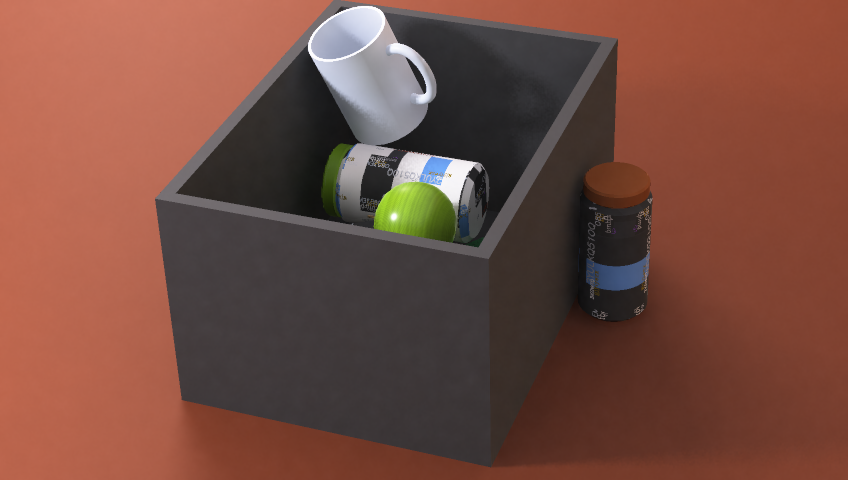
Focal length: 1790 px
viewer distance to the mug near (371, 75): 1.72 m.
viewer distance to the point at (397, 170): 1.74 m.
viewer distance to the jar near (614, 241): 1.67 m.
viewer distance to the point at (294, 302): 1.53 m.
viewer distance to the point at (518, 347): 1.58 m.
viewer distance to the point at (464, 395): 1.52 m.
